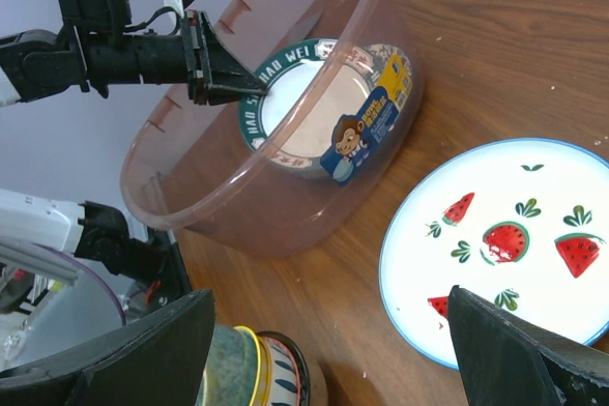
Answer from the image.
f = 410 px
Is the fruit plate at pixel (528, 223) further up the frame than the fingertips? Yes
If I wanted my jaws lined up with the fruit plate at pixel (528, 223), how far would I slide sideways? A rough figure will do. 16 cm right
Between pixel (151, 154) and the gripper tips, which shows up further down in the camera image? The gripper tips
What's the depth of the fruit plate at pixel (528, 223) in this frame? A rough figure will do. Around 33 cm
